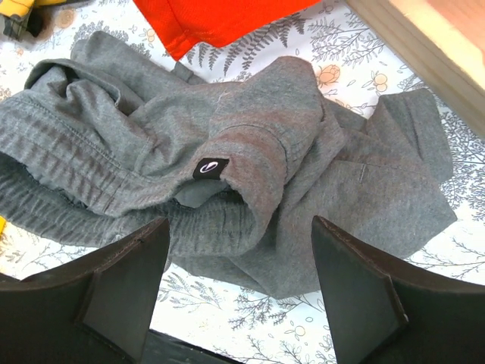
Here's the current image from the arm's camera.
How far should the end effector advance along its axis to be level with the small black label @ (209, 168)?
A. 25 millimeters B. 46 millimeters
A
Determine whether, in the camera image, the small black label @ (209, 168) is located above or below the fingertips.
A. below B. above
B
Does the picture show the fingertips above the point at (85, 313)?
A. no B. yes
B
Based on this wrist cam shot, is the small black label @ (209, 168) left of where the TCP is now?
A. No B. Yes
B
